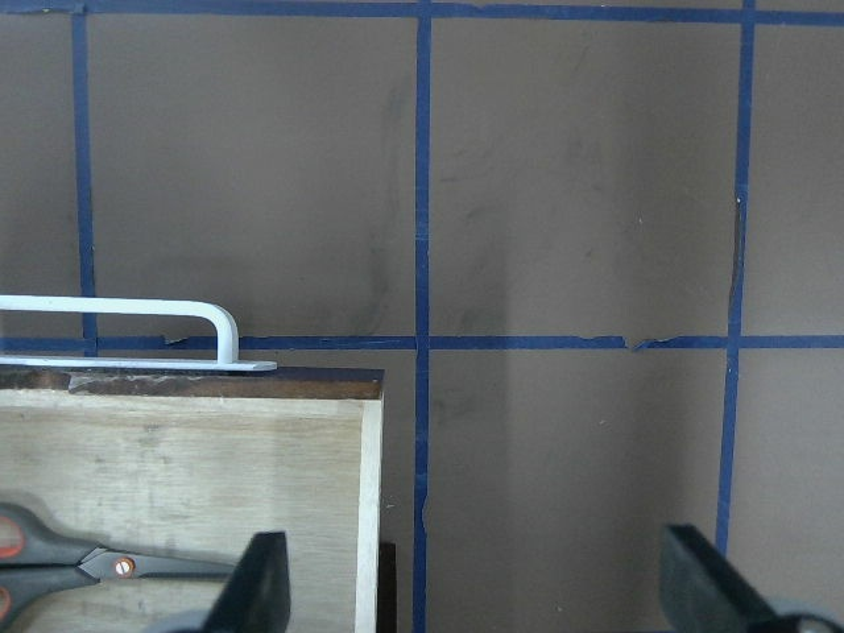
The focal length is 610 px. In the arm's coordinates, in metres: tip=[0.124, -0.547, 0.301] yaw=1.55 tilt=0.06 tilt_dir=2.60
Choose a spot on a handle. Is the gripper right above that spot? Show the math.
Handle: at (24, 586)
Where the gripper would land: (430, 376)
Gap right in the image: about -0.226 m
Gap up in the image: about -0.093 m
Image right, in the arm's axes = (cos(yaw), sin(yaw)) = (cos(1.55), sin(1.55)) = (0.021, 1.000)
Image up, in the arm's axes = (-sin(yaw), cos(yaw)) = (-1.000, 0.021)
Move = gap right * image right + gap up * image up = -0.226 * (0.021, 1.000) + (-0.093) * (-1.000, 0.021) = (0.088, -0.228) m
New position = tip + move = (0.124, -0.547) + (0.088, -0.228) = (0.212, -0.775) m
Length of the move = sqrt(0.088^2 + (-0.228)^2) = 0.244 m
Lined up (within 0.02 m)? 0.244 >= 0.02, so no
